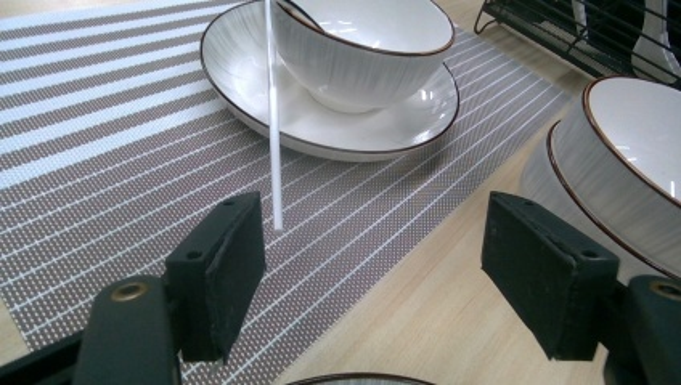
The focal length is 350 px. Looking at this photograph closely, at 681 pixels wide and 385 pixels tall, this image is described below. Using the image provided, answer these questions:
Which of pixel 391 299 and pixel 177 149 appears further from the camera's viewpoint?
pixel 177 149

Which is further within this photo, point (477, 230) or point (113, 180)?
point (477, 230)

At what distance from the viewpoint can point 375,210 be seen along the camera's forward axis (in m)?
0.21

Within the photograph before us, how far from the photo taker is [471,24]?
1.396 feet

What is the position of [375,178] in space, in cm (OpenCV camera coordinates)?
(2.2, -0.9, 22.6)

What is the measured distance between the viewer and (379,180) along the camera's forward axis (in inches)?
8.90

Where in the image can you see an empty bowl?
[627,161]

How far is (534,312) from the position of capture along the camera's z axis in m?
0.08

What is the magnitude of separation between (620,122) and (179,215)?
250 mm

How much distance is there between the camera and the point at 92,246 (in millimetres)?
159

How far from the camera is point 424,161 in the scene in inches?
9.77

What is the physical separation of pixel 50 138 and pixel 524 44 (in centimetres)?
47.7

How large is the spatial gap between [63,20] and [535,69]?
0.44 metres

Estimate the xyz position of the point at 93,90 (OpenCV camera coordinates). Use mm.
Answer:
(-156, -65, 219)

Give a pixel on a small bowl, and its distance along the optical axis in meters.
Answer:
(370, 48), 0.178 meters

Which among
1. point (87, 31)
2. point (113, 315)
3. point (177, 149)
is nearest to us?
point (113, 315)

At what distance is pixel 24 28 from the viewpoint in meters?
0.24

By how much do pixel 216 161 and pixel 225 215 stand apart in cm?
13.8

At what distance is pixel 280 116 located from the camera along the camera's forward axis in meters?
0.23
